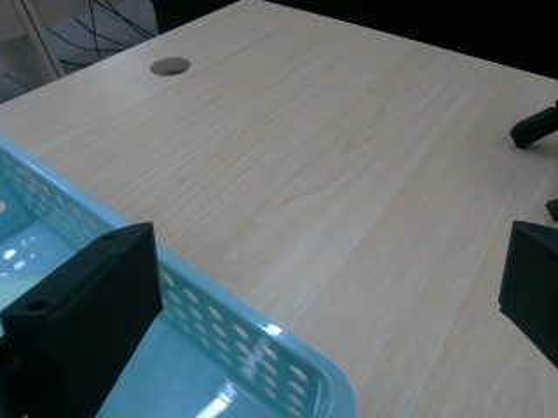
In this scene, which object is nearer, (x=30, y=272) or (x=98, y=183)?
(x=30, y=272)

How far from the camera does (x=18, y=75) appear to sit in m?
1.802

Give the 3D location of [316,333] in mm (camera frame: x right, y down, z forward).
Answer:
(24, 78, 234)

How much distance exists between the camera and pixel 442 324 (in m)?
0.234

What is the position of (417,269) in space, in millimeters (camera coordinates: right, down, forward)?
(98, 43, 263)

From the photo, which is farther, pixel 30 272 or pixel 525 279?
pixel 30 272

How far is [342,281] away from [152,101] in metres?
0.296

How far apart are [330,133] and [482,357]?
237mm

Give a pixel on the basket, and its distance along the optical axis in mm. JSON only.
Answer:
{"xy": [236, 323], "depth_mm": 161}

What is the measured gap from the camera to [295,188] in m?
0.322

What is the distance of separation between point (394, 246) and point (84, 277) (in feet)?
0.793

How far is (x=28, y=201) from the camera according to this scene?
28.0cm

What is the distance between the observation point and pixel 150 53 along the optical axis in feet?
1.649

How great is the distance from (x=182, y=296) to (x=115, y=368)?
111 mm

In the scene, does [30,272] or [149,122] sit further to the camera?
[149,122]

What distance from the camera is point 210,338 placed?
19.8 cm

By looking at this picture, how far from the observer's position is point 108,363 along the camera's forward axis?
0.242ft

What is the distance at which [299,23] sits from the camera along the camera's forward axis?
21.97 inches
